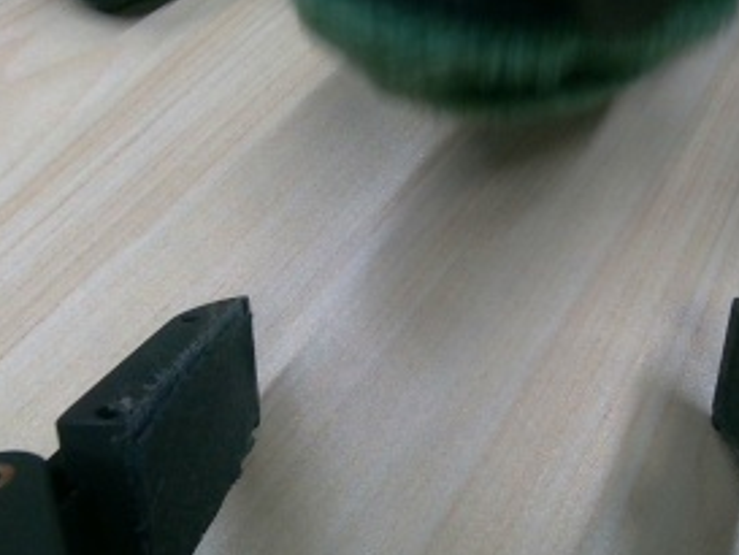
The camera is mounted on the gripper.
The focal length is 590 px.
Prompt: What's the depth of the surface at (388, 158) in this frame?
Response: 13.2 cm.

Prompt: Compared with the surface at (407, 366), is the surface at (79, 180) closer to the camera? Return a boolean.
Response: False

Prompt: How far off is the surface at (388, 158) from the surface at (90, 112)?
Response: 7.2 cm.

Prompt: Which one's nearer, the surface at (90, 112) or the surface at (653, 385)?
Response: The surface at (653, 385).

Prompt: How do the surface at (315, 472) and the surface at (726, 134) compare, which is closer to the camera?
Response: The surface at (315, 472).

